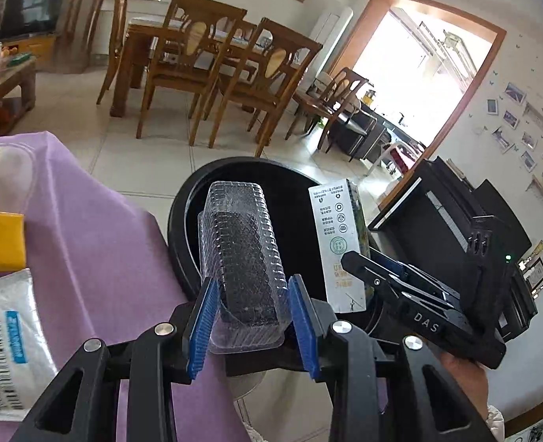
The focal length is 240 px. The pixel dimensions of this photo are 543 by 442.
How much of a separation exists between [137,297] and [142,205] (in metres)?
1.12

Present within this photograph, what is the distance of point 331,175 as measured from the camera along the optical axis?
2.41 m

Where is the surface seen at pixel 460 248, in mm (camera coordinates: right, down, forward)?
(1420, 195, 1403)

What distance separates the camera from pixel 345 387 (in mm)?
51

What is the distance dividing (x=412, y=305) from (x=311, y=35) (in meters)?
3.67

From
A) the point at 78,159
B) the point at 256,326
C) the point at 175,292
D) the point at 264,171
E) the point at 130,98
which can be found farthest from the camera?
the point at 130,98

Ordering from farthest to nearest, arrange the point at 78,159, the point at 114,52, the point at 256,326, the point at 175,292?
the point at 114,52 > the point at 78,159 > the point at 175,292 > the point at 256,326

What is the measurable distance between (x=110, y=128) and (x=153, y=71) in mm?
541

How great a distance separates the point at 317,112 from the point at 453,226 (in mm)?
1773

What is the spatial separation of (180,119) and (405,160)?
245.2 centimetres

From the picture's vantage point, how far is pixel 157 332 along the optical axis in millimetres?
70

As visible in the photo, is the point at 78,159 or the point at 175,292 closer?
the point at 175,292

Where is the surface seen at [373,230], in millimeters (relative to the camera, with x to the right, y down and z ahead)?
(893, 76, 2005)

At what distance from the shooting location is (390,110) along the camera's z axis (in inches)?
142.48

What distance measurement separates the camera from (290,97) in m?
1.66

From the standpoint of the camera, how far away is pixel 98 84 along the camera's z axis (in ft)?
5.67

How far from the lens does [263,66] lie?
4.579 feet

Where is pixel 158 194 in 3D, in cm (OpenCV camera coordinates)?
(-59.7, -14.3, 119.4)

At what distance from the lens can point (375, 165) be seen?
296.4cm

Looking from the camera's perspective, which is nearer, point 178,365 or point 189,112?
point 178,365

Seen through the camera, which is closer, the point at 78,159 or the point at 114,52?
the point at 78,159

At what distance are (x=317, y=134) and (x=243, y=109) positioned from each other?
1.10 meters

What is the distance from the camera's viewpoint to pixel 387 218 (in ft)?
6.40
